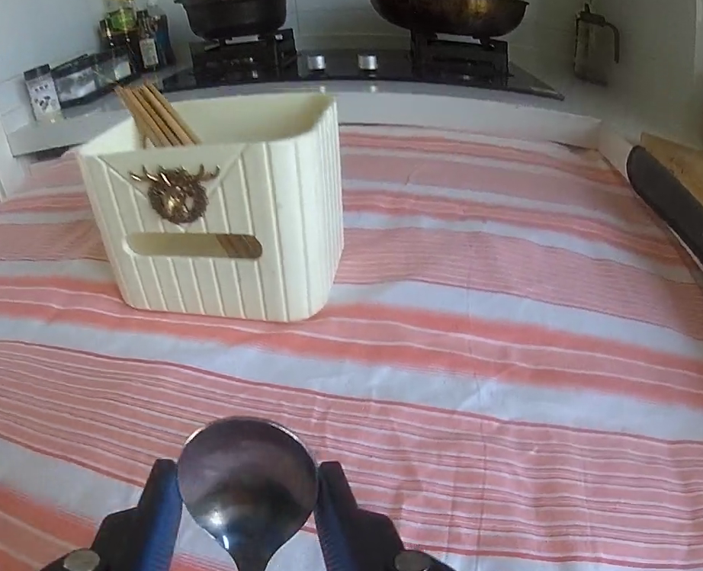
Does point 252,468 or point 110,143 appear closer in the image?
point 252,468

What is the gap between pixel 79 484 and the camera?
198 millimetres

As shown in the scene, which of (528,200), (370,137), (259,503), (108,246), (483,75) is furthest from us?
(483,75)

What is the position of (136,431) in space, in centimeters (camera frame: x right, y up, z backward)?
(-11.7, -8.0, -23.0)

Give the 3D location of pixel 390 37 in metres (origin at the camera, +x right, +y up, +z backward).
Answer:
(0.131, 0.637, -1.091)

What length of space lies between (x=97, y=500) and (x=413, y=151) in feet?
1.717

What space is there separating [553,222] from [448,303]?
0.185 metres

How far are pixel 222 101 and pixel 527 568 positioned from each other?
0.370 m

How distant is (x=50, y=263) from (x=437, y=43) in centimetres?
76.5

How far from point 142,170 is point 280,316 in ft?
0.422

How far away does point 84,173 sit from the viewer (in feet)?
0.855

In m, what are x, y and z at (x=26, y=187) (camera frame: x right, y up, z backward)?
(-0.471, 0.165, -0.567)

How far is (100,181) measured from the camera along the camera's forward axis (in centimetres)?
26.0

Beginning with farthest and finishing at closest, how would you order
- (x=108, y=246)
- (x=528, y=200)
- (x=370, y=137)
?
(x=370, y=137)
(x=528, y=200)
(x=108, y=246)

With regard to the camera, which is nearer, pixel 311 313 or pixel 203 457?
pixel 203 457

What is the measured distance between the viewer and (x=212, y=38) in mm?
842

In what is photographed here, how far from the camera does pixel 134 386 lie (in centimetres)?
25.5

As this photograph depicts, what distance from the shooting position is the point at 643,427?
237 mm

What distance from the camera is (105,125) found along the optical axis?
0.684m

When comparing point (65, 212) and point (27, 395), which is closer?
point (27, 395)

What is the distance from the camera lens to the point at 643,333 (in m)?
0.304

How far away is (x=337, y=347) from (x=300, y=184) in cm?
10.1

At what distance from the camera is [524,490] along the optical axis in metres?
0.208
